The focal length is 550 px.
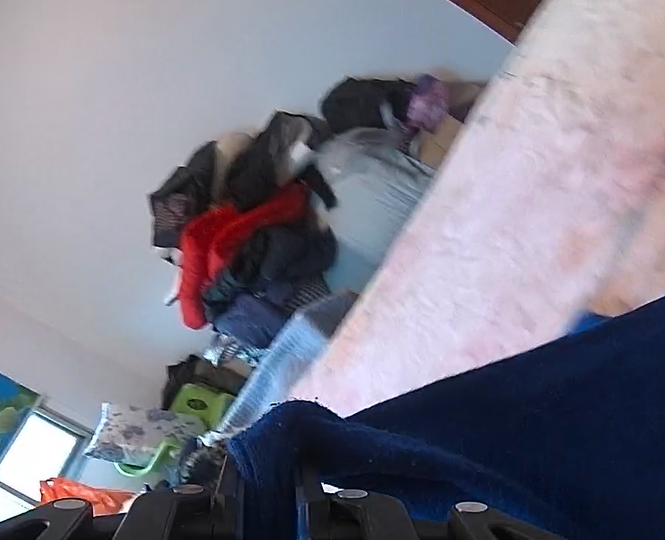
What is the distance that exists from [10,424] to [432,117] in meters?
2.52

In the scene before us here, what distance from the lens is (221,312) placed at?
1989mm

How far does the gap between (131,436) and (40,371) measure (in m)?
0.87

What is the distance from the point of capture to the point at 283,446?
12.4 centimetres

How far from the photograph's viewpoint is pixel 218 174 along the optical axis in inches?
84.39

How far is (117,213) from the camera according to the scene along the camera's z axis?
2.65 m

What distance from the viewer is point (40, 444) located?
2486 millimetres

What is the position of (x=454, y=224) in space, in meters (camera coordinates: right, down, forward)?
(0.131, -0.050, 0.578)

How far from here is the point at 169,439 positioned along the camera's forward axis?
7.501ft

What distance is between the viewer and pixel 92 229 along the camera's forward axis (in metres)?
2.71

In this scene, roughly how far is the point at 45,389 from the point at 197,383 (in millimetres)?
902

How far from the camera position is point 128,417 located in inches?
98.67

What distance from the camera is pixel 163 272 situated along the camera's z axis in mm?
2786

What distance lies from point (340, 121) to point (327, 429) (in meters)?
2.14

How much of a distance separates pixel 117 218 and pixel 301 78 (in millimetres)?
1180

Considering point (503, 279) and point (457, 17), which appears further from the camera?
point (457, 17)

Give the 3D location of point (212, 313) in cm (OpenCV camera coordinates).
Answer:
(-45.3, 16.2, 203.8)

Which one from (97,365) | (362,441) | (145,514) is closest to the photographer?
(145,514)

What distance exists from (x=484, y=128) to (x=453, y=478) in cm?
54.3

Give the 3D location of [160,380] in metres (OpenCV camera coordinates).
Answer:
(-1.027, 0.652, 3.122)

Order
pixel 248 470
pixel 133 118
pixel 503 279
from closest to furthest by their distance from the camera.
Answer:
pixel 248 470
pixel 503 279
pixel 133 118

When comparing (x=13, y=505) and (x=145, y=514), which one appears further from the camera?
(x=13, y=505)

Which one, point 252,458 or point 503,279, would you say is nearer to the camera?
point 252,458
